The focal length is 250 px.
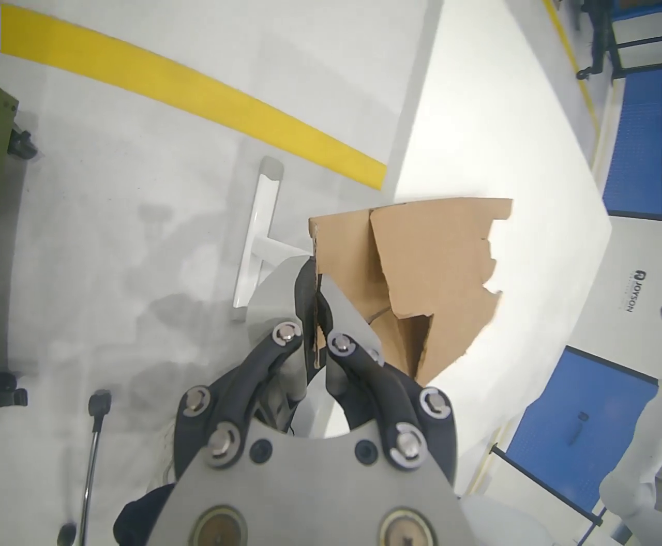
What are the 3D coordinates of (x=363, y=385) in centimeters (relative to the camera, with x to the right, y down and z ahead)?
(1.5, 3.4, 7.7)

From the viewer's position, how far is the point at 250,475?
0.053 meters

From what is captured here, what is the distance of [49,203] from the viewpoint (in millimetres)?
499

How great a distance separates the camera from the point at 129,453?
0.729 metres

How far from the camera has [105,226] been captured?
0.566 metres

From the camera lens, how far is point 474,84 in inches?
7.47

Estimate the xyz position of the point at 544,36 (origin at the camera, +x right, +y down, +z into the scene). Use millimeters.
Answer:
(1426, -1504, 1325)

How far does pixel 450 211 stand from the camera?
181 millimetres

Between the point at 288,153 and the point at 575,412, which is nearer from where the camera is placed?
the point at 288,153

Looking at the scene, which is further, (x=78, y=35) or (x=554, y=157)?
(x=78, y=35)

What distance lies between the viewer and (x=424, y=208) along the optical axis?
17.0 cm

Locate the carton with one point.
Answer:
(414, 273)

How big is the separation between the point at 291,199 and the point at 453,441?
2.588 feet

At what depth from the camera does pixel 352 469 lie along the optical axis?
5.5 centimetres

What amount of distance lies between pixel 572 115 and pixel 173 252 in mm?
2977

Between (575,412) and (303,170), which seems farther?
(575,412)

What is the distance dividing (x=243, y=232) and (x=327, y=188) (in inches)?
12.71

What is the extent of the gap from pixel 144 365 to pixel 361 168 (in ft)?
3.106
